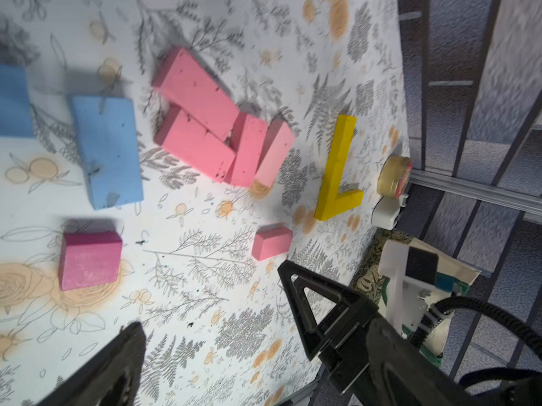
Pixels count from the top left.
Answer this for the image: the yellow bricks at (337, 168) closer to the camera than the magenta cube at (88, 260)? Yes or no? no
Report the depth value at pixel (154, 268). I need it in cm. 18.5 cm
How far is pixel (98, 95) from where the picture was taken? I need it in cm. 12.2 cm
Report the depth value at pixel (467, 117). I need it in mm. 546 mm
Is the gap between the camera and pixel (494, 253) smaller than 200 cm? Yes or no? yes
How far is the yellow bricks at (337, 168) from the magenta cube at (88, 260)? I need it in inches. 12.2 in
